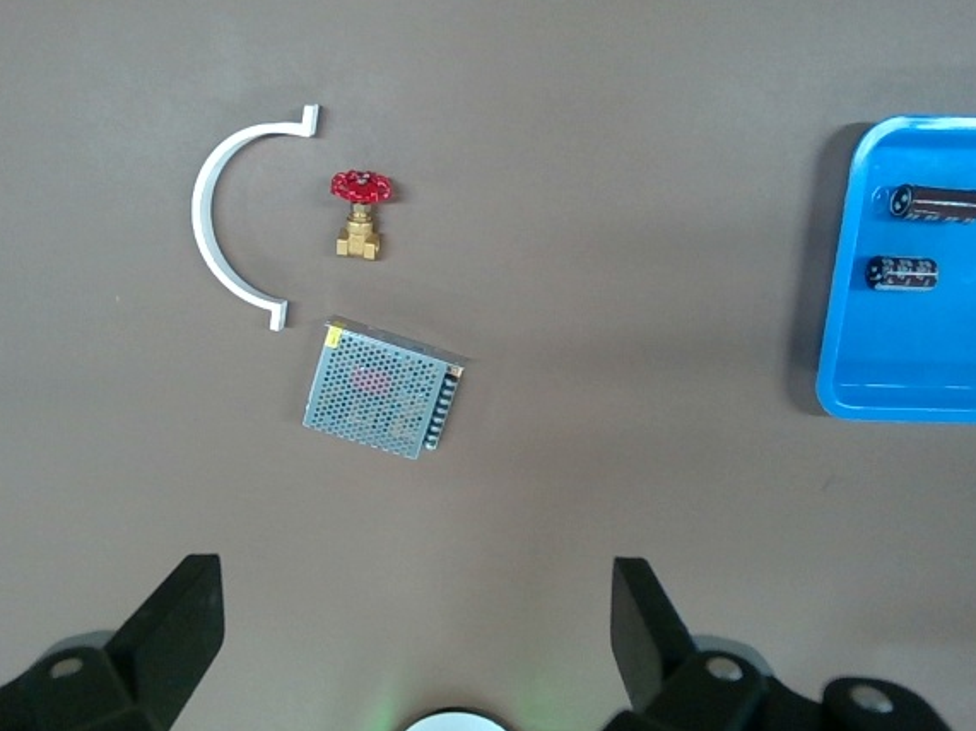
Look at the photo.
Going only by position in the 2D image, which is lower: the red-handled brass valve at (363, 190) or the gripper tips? the gripper tips
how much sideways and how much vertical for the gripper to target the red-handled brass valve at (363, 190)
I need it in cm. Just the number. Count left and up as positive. (6.9, 15.5)
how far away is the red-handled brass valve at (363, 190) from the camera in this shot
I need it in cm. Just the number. 54.6
